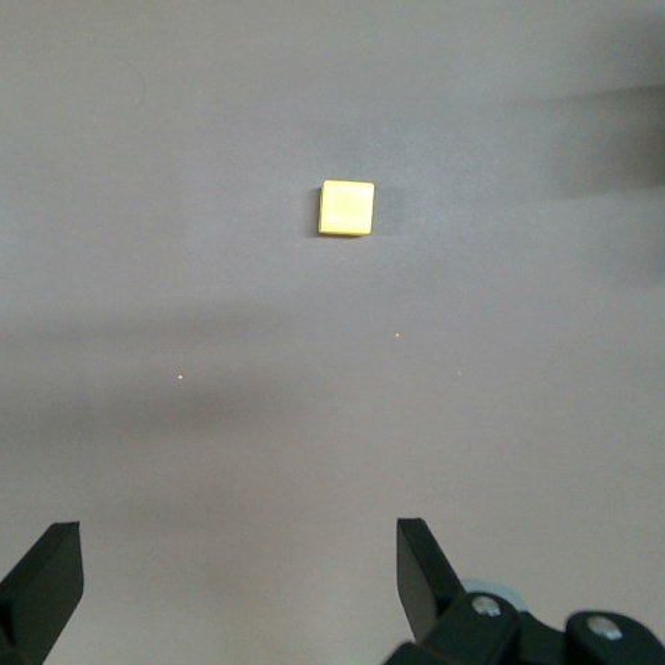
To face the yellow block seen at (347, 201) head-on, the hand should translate 3.4 inches right and 5.8 inches up.
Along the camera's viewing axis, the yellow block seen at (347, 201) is 20.9 inches out.
